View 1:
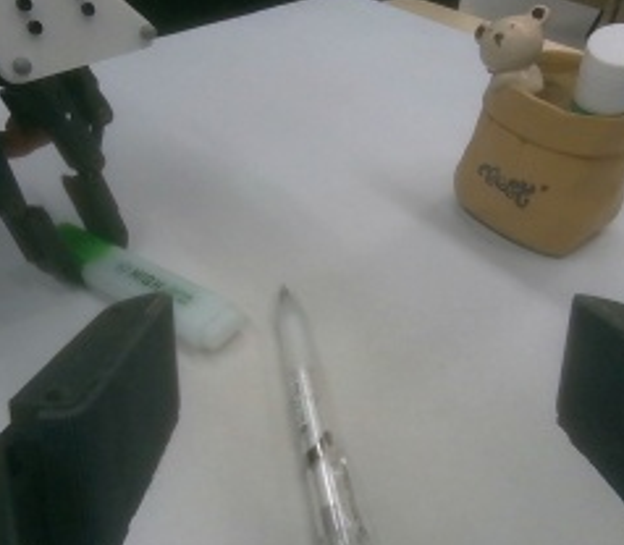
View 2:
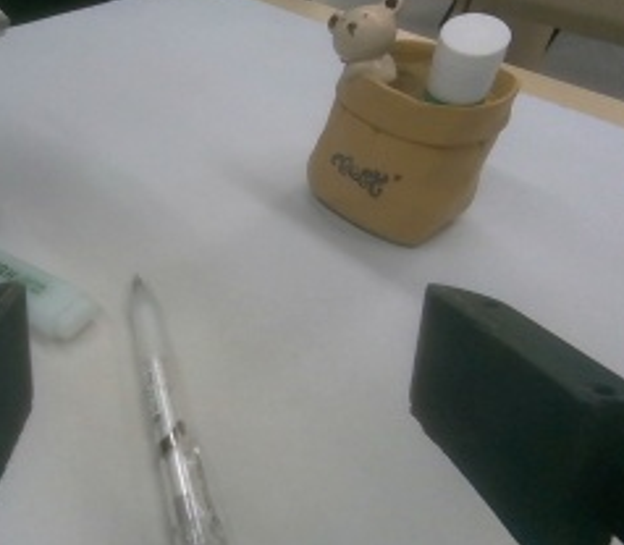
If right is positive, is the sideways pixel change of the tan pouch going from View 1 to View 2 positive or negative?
Negative
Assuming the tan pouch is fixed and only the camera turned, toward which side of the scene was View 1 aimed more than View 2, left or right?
Left
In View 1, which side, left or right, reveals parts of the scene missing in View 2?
Left
